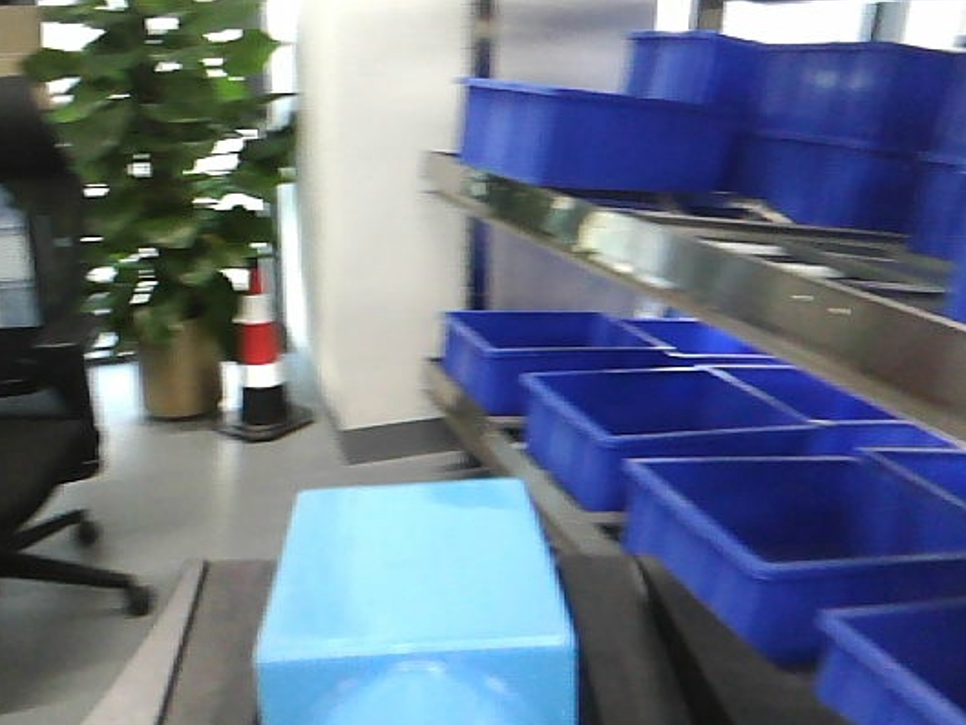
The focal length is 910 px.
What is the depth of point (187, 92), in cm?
245.5
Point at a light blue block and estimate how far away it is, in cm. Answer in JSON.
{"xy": [409, 556], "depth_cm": 9.9}
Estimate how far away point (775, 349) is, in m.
1.065
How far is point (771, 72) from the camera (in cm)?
173.1
